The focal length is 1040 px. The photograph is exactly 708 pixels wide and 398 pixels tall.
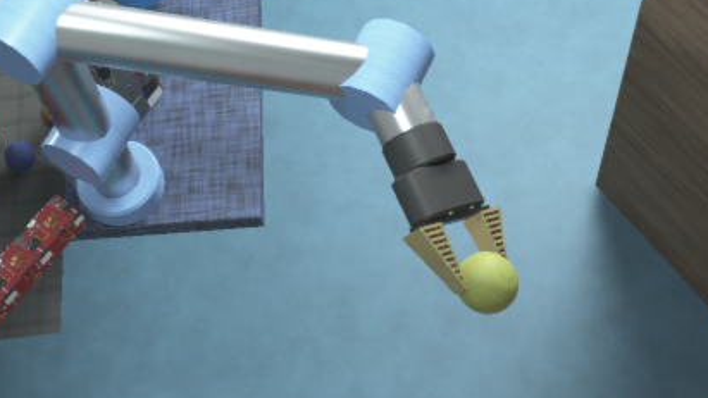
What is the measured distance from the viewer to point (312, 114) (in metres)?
2.281

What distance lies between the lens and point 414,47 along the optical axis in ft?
3.465

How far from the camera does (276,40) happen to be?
3.347 ft

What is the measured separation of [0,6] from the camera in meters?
0.936

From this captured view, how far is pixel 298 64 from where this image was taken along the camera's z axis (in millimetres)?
1022

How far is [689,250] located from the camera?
1.954m

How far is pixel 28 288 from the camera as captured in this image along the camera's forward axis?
124.4cm

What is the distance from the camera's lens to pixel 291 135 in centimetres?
226.2

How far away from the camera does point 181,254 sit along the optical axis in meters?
2.156
